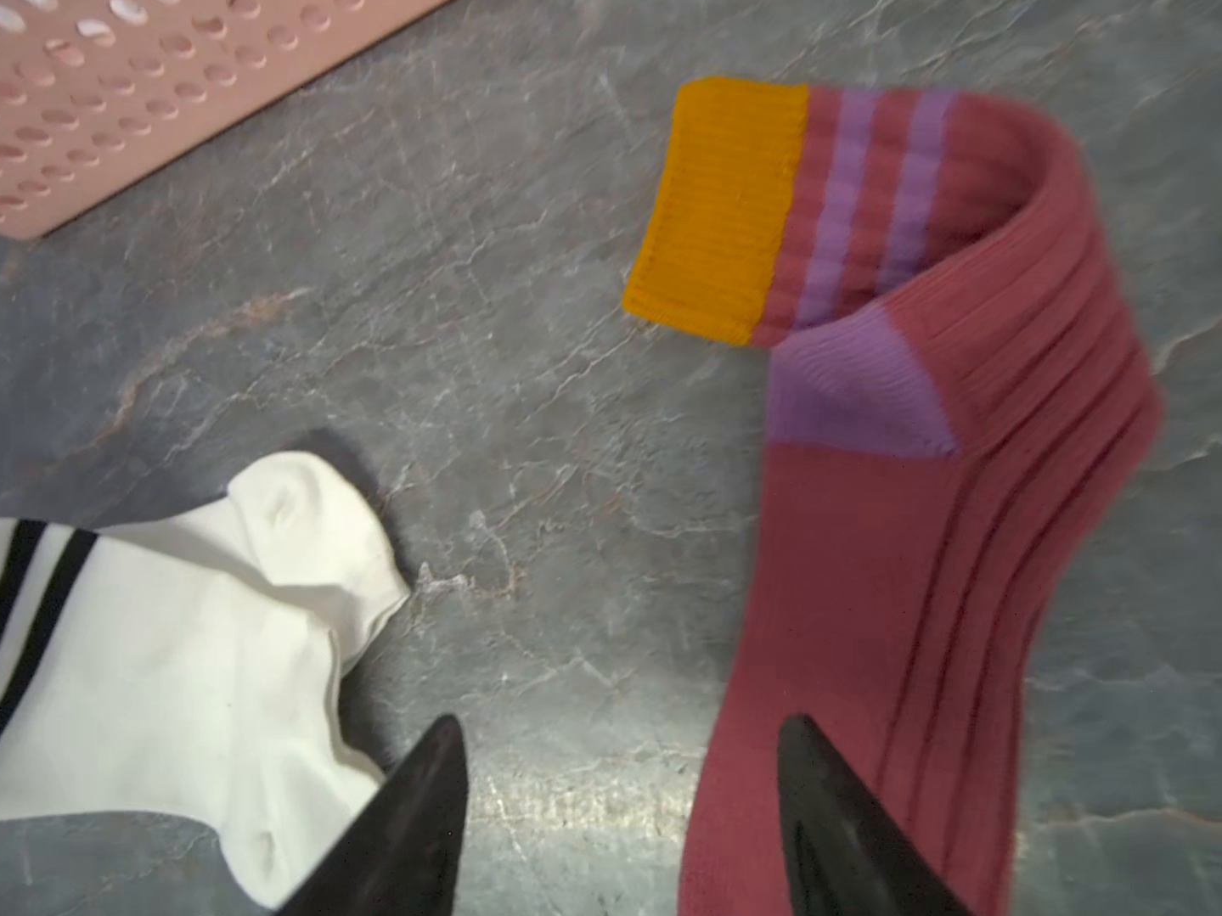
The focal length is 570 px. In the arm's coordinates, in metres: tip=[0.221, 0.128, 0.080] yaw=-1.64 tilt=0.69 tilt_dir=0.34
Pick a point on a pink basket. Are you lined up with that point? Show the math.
Pink basket: pixel (55, 71)
Going straight down, the gripper lands at: (695, 660)
Gap right in the image ≈ -0.208 m
Gap up in the image ≈ 0.175 m
Image right, in the arm's axes = (cos(yaw), sin(yaw)) = (cos(-1.64), sin(-1.64)) = (-0.069, -0.998)
Image up, in the arm's axes = (-sin(yaw), cos(yaw)) = (0.998, -0.069)
Move = gap right · image right + gap up · image up = -0.208 · (-0.069, -0.998) + 0.175 · (0.998, -0.069) = (0.189, 0.196) m
New position = tip + move = (0.221, 0.128) + (0.189, 0.196) = (0.410, 0.324) m
Length of the move = √(0.189² + 0.196²) = 0.272 m
Lined up (within 0.02 m)? 0.272 ≥ 0.02, so no
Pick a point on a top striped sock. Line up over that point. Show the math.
Top striped sock: pixel (876, 231)
Going straight down, the gripper lands at: (695, 660)
Gap right in the image ≈ 0.053 m
Gap up in the image ≈ 0.109 m
Image right, in the arm's axes = (cos(yaw), sin(yaw)) = (cos(-1.64), sin(-1.64)) = (-0.069, -0.998)
Image up, in the arm's axes = (-sin(yaw), cos(yaw)) = (0.998, -0.069)
Move = gap right · image right + gap up · image up = 0.053 · (-0.069, -0.998) + 0.109 · (0.998, -0.069) = (0.105, -0.060) m
New position = tip + move = (0.221, 0.128) + (0.105, -0.060) = (0.326, 0.068) m
Length of the move = √(0.105² + (-0.060)²) = 0.121 m
Lined up before moving (within 0.02 m)? 0.121 ≥ 0.02, so no
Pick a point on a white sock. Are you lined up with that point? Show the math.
White sock: pixel (174, 641)
Going straight down, the gripper lands at: (695, 660)
Gap right in the image ≈ -0.187 m
Gap up in the image ≈ -0.006 m (measured parallel to the ground, though from here the point appears above the landing spot)
Image right, in the arm's axes = (cos(yaw), sin(yaw)) = (cos(-1.64), sin(-1.64)) = (-0.069, -0.998)
Image up, in the arm's axes = (-sin(yaw), cos(yaw)) = (0.998, -0.069)
Move = gap right · image right + gap up · image up = -0.187 · (-0.069, -0.998) + (-0.006) · (0.998, -0.069) = (0.007, 0.187) m
New position = tip + move = (0.221, 0.128) + (0.007, 0.187) = (0.228, 0.315) m
Length of the move = √(0.007² + 0.187²) = 0.187 m
Lined up (within 0.02 m)? 0.187 ≥ 0.02, so no
